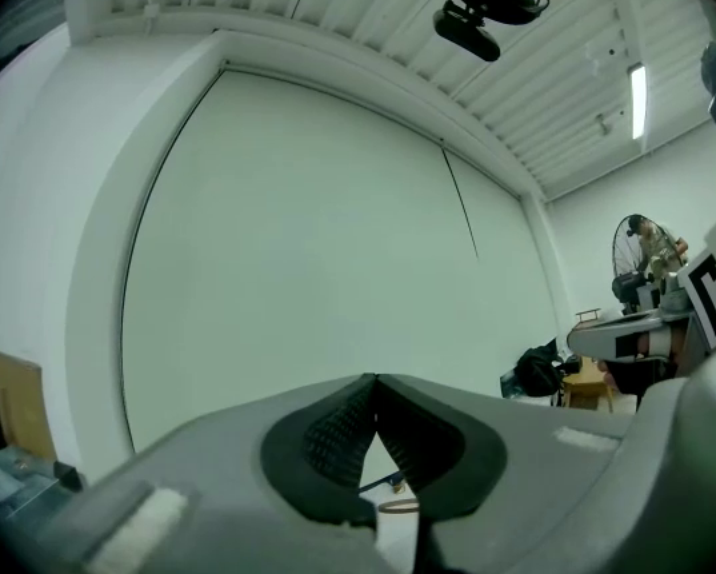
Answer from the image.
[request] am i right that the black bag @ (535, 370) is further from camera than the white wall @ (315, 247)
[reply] Yes
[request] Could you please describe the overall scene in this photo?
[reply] This is a wide-angle view of a room with pale walls and a ribbed ceiling, seen from behind a grey gripper with dark fingers. A large, plain pale panel fills most of the background. On the right, a person in a dark cap is near some equipment, with a dark bundle lower down.
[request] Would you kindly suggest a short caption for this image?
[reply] Gripper's view of a pale workshop room
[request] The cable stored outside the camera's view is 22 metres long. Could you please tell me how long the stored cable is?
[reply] The stored cable is 22 metres long.
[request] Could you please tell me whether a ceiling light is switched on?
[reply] Yes, one is lit.
